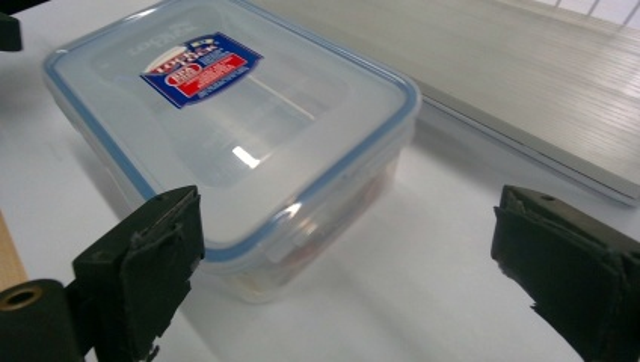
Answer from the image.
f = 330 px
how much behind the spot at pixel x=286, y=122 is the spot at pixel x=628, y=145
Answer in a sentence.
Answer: The depth of the spot at pixel x=628, y=145 exceeds that of the spot at pixel x=286, y=122 by 1.5 inches.
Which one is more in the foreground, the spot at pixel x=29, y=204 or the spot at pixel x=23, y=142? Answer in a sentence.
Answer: Looking at the spot at pixel x=29, y=204 and the spot at pixel x=23, y=142, the camera sits closer to the spot at pixel x=29, y=204.
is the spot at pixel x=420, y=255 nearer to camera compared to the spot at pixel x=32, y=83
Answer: yes
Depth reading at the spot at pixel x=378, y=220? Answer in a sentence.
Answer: Along the camera's viewing axis, the spot at pixel x=378, y=220 is 7.4 inches out.
